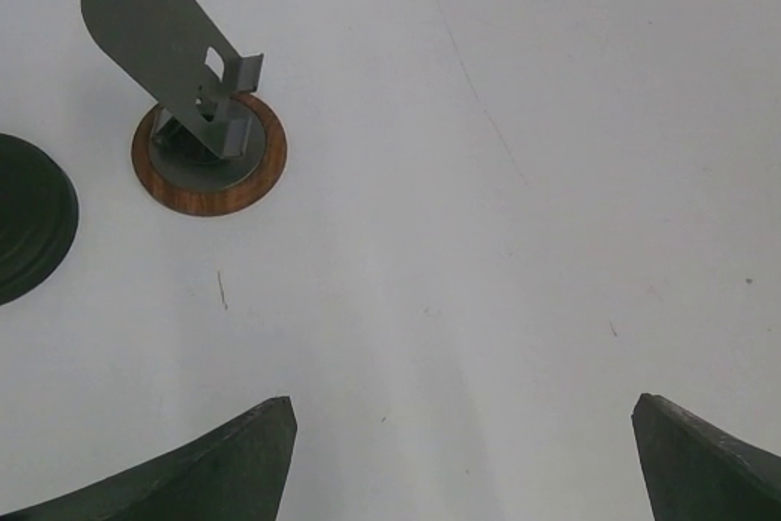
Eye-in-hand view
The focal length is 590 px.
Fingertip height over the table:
19 cm
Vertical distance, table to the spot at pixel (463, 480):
0 cm
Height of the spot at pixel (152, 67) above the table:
10 cm
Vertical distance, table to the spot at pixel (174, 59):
9 cm
